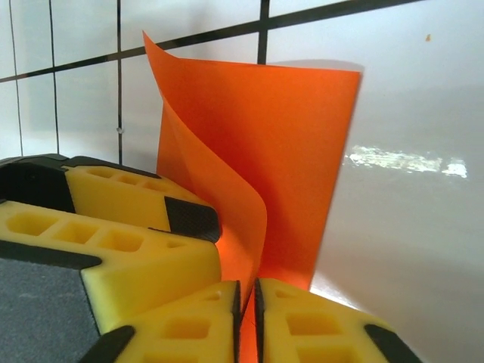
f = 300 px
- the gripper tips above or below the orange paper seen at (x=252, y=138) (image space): below
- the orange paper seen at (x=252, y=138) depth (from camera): 4 inches
